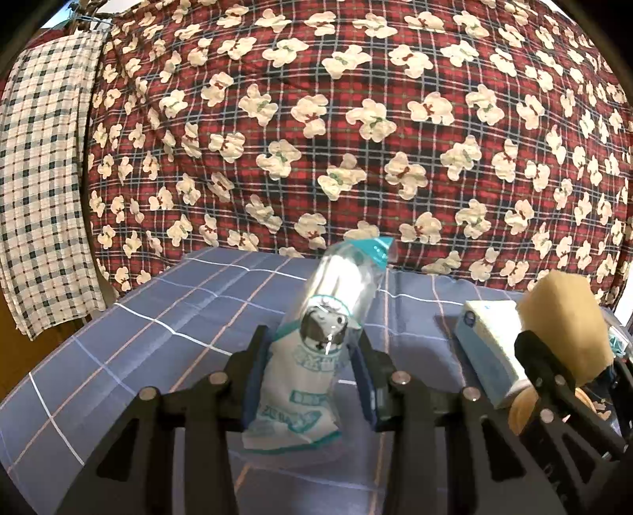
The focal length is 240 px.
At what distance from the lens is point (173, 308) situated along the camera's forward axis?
280 mm

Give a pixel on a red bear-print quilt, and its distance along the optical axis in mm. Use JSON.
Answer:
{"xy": [356, 138], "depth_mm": 328}

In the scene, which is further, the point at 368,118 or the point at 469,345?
the point at 368,118

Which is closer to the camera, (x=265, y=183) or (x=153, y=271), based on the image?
(x=265, y=183)

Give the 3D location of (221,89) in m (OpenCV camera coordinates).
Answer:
(-0.163, -0.334, 0.332)

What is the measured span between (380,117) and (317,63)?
0.453 feet

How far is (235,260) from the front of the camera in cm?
43.5

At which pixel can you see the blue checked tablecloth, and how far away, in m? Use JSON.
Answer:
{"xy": [158, 317], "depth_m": 0.259}

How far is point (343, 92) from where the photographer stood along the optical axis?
0.301 meters

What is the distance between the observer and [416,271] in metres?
0.422

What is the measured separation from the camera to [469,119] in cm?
26.7

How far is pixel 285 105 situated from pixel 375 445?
0.452 metres

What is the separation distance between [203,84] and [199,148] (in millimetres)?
137

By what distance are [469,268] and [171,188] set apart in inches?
26.39

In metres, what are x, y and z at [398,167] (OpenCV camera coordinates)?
(0.139, -0.162, 0.335)

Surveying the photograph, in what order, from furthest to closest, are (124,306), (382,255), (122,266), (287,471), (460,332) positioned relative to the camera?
(122,266) > (124,306) > (460,332) > (287,471) > (382,255)

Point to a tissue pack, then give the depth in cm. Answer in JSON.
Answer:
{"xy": [491, 344], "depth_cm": 18.1}

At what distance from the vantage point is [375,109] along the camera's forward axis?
30.2 centimetres

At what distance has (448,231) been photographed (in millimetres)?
365

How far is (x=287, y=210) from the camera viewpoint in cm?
41.7

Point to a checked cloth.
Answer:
[40,178]
